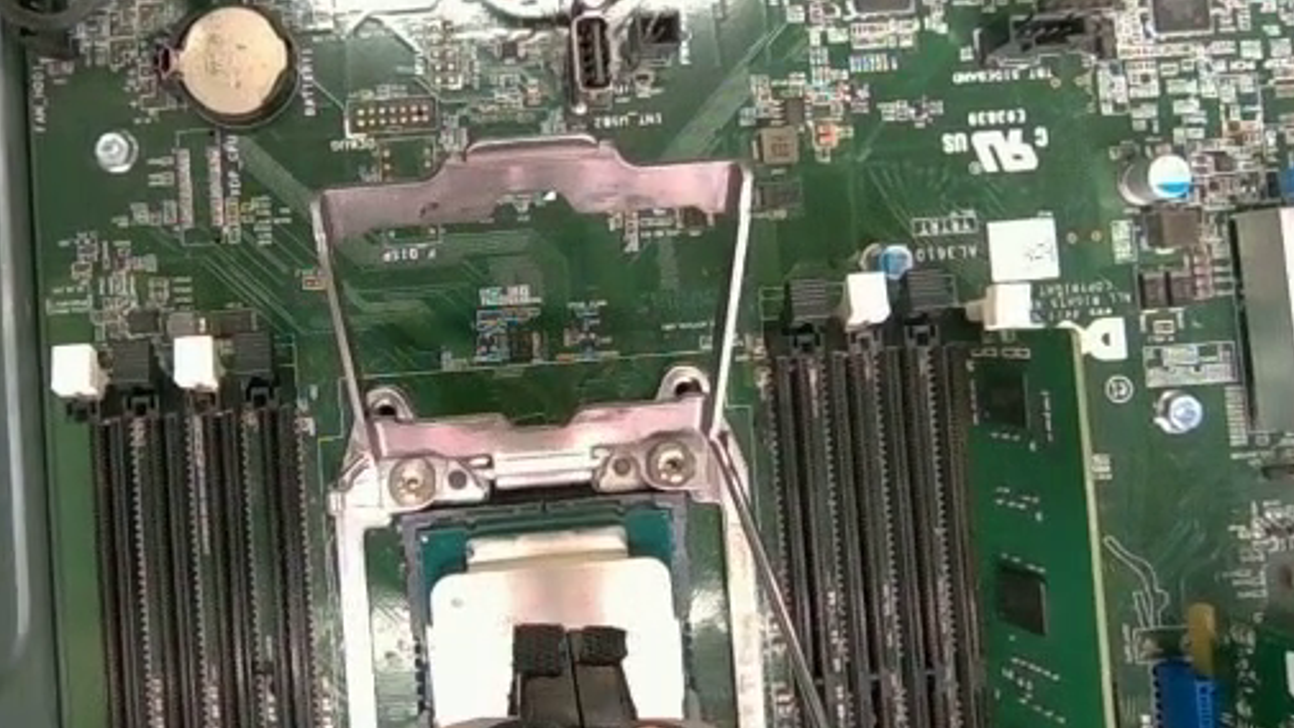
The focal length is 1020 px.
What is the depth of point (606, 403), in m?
0.187
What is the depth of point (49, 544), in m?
0.183
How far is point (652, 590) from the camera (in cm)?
17.8
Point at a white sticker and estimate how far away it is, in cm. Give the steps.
Location: (1021, 244)
Opposite edges: (991, 253), (1057, 247)
Size in pixels = sqrt((1057 - 991)**2 + (253 - 247)**2) = 66 px
True size ~ 1.3 cm
Distance = focal length * true size / size in pixels = 1020 * 1.3 / 66 = 20.1 cm
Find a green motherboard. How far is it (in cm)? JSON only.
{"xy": [987, 173], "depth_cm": 19.2}
